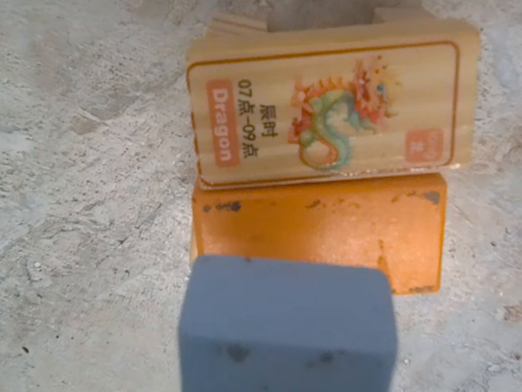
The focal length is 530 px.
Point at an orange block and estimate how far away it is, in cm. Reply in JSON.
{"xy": [374, 222], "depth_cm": 12.1}
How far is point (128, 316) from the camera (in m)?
0.186
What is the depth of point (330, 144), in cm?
11.4
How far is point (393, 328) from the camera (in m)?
0.068
